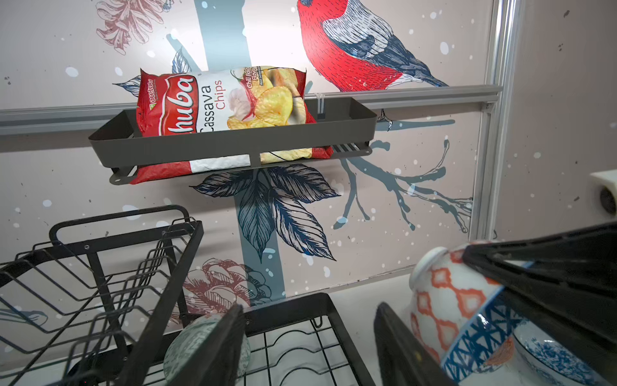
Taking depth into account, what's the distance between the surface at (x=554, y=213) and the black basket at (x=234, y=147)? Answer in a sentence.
Taking depth into account, the surface at (x=554, y=213) and the black basket at (x=234, y=147) are 665 millimeters apart.
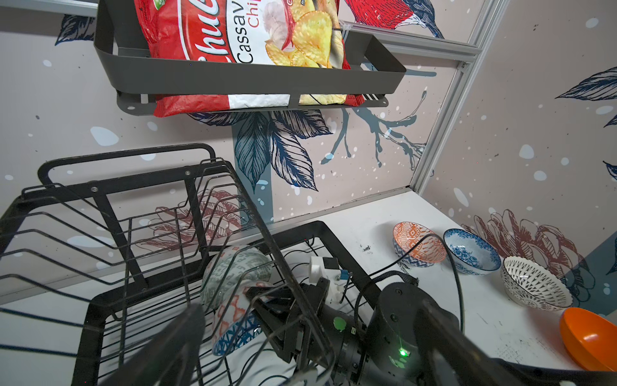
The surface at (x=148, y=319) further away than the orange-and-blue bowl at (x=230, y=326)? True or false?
true
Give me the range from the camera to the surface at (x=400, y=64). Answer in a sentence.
In this image, the depth of the surface at (x=400, y=64) is roughly 366 millimeters.
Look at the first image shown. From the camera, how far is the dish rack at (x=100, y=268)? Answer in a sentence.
The dish rack at (x=100, y=268) sits 312 millimeters from the camera.
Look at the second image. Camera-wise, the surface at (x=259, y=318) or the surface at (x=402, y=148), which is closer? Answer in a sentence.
Out of the surface at (x=259, y=318) and the surface at (x=402, y=148), closest to the camera is the surface at (x=259, y=318).
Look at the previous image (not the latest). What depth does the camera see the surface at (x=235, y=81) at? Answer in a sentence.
The surface at (x=235, y=81) is at a depth of 338 millimeters.
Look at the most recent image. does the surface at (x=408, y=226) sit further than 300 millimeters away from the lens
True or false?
true
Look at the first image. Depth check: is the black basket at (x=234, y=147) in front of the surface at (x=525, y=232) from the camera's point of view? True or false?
true
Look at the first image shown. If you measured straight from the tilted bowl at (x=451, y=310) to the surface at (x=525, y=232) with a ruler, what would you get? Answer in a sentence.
Between the tilted bowl at (x=451, y=310) and the surface at (x=525, y=232), the distance is 596 millimeters.
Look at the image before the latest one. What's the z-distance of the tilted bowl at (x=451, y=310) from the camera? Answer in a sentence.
The photo places the tilted bowl at (x=451, y=310) at a depth of 132 millimeters.
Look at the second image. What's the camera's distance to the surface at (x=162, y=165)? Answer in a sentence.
The distance between the camera and the surface at (x=162, y=165) comes out to 417 millimeters.
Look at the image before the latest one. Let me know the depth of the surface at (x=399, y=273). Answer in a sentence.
The camera is separated from the surface at (x=399, y=273) by 593 millimeters.
